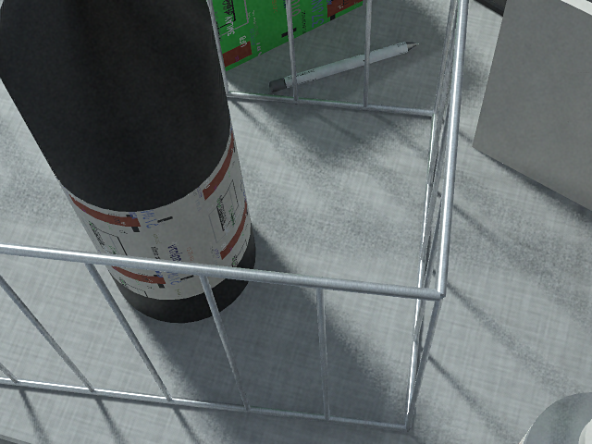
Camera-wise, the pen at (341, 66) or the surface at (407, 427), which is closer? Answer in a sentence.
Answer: Looking at the pen at (341, 66) and the surface at (407, 427), what sits nearer the lens is the surface at (407, 427).
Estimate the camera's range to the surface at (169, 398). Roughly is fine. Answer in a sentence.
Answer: The estimated depth of the surface at (169, 398) from the camera is 575 millimetres.
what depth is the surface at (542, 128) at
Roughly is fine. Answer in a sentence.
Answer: The surface at (542, 128) is at a depth of 581 millimetres.
